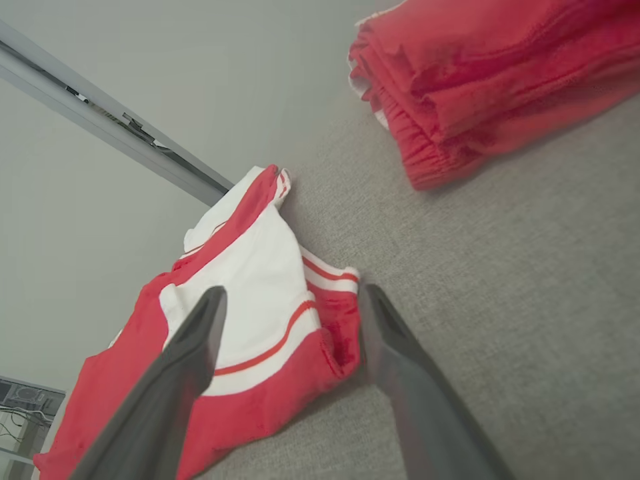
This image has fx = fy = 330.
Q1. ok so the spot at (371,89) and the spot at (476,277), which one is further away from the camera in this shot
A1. The spot at (371,89)

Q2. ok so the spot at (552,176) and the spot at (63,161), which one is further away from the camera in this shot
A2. The spot at (63,161)

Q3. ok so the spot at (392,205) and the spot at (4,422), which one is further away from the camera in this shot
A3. The spot at (4,422)

